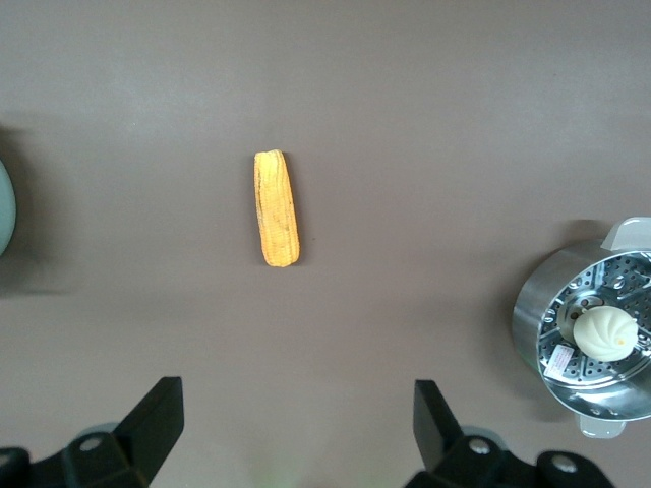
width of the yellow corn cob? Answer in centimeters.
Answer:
I'd estimate 4.9 cm.
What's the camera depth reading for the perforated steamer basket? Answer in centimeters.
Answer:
Estimated at 58.9 cm.
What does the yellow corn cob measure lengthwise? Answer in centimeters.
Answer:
It measures roughly 15.2 cm.
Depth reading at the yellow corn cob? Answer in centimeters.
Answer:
Roughly 51.2 cm.
